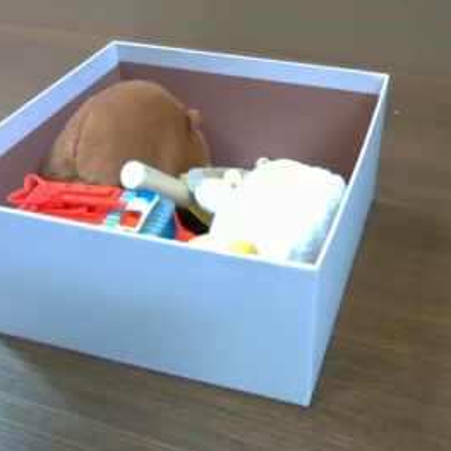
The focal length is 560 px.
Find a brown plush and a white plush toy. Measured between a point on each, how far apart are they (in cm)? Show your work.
Brown plush: at (132, 124), depth ≈ 32.2 cm
White plush toy: at (276, 206), depth ≈ 28.8 cm
Offset across the image ≈ 10.0 cm
Depth offset = 32.2 - 28.8 = 3.4 cm
Straight-line distance = sqrt(offset across the image^2 + depth offset^2) = sqrt(10.0^2 + 3.4^2) = 10.6 cm
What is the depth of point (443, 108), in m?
0.525
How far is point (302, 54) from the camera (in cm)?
60.4
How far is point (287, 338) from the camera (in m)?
0.246
